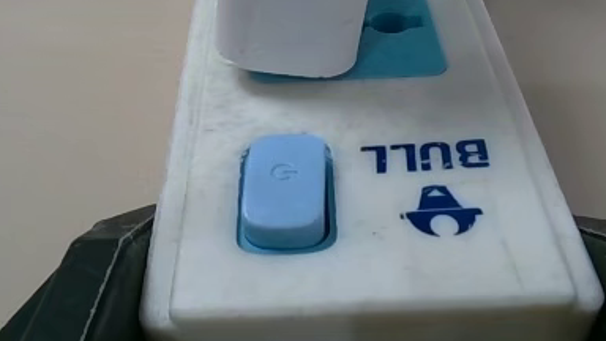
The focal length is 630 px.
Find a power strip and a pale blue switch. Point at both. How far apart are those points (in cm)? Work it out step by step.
Power strip: pixel (445, 272), depth ≈ 7.3 cm
Pale blue switch: pixel (284, 188), depth ≈ 7.9 cm
Gap in the image plane ≈ 2.1 cm
Depth gap = 7.9 − 7.3 = 0.6 cm
Distance = √(gap in the image plane² + depth gap²) = √(2.1² + 0.6²) = 2.2 cm
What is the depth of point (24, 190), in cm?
12.4
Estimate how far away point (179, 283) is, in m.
0.073
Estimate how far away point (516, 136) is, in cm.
8.9
